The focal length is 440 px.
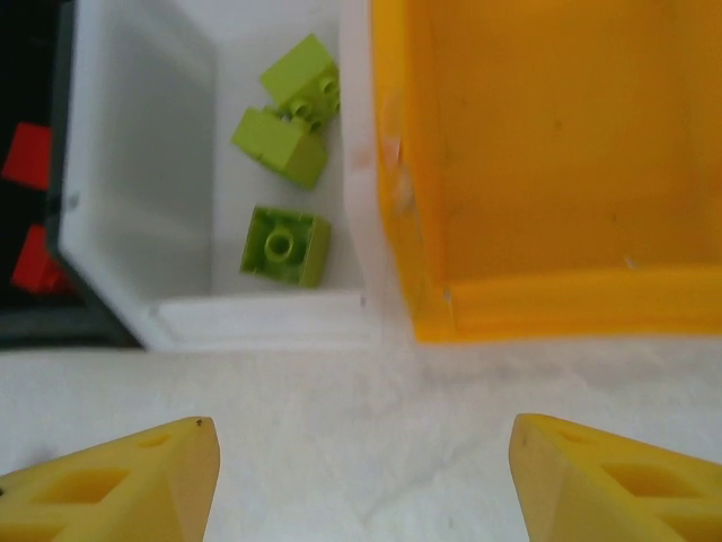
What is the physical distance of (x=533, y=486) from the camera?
0.082 metres

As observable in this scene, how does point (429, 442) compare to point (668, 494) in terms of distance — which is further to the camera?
point (429, 442)

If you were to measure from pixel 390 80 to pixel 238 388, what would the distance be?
0.528ft

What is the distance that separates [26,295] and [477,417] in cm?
23.4

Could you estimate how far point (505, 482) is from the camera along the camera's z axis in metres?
0.178

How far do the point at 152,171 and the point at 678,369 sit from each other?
0.753 feet

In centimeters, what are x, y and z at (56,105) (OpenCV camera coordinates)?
(-11.9, -6.6, 17.4)

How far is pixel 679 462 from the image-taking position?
0.068 m

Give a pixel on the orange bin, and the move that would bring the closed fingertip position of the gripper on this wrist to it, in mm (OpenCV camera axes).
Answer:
[542,147], offset (77, -88, 94)

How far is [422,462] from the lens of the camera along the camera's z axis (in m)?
0.189

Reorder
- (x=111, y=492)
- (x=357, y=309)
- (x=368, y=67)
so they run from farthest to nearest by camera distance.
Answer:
(x=357, y=309) > (x=368, y=67) > (x=111, y=492)

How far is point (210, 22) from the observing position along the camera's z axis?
228mm

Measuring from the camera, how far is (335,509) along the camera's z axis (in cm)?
19.8

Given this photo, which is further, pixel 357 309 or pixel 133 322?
pixel 133 322

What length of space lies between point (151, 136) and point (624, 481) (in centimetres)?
21.2

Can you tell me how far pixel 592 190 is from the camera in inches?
7.02

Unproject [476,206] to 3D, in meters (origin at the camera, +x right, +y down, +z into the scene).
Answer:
(0.052, -0.029, 0.192)

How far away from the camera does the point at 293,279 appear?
0.196 m
